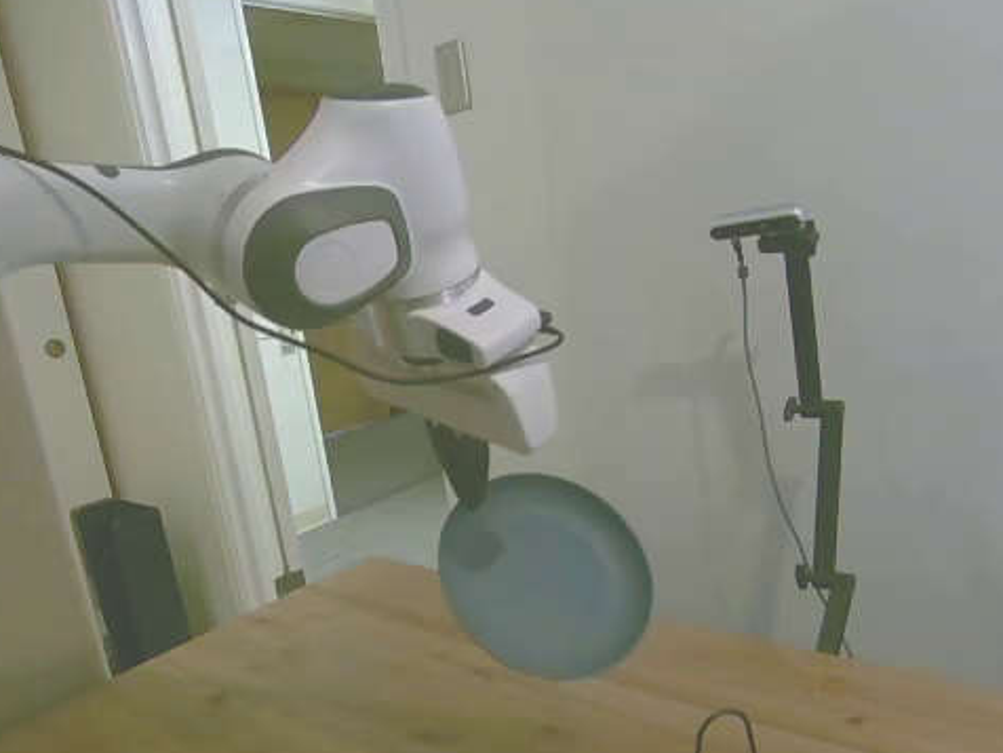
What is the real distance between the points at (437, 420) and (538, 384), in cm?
12.3
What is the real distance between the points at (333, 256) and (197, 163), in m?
0.152
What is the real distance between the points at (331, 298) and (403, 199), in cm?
8.1
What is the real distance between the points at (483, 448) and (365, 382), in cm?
12.0
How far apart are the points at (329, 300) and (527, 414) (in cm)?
16.1
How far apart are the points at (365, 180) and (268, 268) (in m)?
0.083
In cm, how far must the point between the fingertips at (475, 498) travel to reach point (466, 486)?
2.7
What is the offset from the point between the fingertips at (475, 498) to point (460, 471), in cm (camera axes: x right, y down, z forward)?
-1.2, -2.4, -3.0
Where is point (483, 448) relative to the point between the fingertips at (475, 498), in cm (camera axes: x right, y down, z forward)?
0.8, -4.4, -4.3
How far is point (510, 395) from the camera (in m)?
0.575
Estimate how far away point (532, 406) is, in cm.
58.9
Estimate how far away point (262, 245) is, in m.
0.484
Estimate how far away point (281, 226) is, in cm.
48.2
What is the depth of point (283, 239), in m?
0.483
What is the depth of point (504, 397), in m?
0.579
